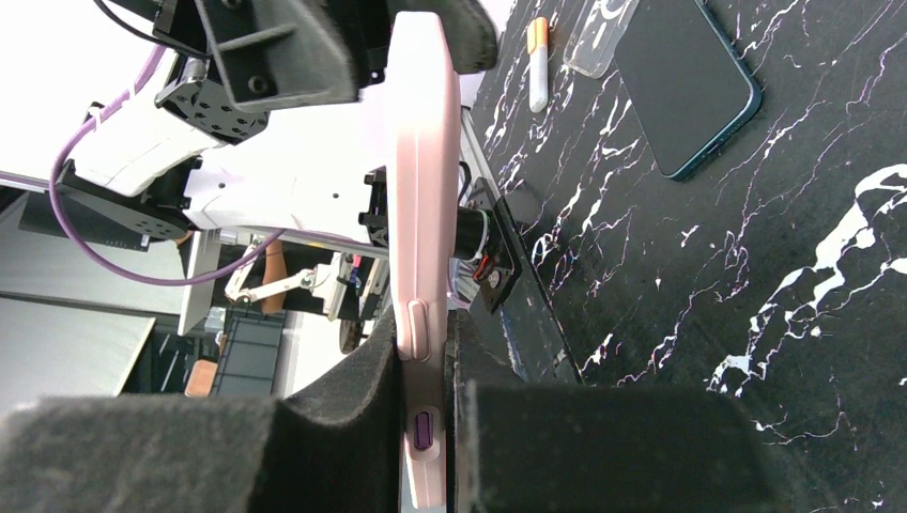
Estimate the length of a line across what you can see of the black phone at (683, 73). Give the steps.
True span ≈ 7.4 cm
Edge pixels: (634, 107), (729, 43)
Span in the image = sqrt((729 - 634)^2 + (107 - 43)^2) = 115 px
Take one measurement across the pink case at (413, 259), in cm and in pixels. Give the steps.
True span ≈ 1.2 cm
Edge pixels: (389, 260), (448, 259)
Span in the image = sqrt((448 - 389)^2 + (260 - 259)^2) = 59 px
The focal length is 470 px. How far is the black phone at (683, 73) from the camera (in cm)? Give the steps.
Depth = focal length * true span / span in the image = 470 * 7.4 / 115 = 30.2 cm
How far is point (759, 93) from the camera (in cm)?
24.7
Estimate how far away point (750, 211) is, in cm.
24.2
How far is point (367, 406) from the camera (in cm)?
6.9
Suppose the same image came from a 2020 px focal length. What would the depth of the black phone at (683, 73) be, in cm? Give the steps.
Depth = focal length * true span / span in the image = 2020 * 7.4 / 115 = 130.0 cm
